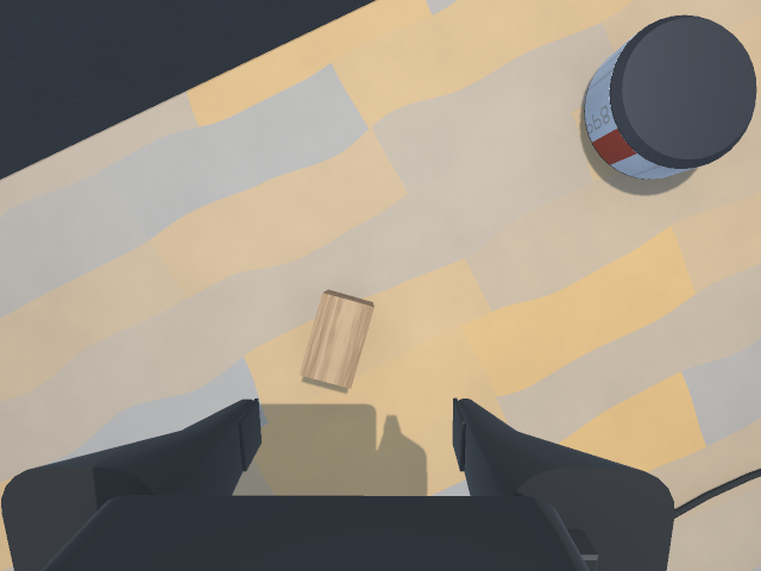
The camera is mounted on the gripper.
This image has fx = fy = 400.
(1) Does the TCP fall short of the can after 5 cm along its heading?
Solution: Yes
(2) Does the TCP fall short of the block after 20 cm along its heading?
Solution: No
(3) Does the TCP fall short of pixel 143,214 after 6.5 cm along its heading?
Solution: Yes
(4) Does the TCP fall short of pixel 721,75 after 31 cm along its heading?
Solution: No
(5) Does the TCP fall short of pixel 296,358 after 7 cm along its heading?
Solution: Yes
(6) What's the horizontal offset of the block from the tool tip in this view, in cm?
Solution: Left: 1.8 cm
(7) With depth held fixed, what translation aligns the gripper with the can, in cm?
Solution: Right: 16.6 cm / up: 12.3 cm
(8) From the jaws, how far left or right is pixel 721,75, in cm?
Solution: Right: 19.4 cm
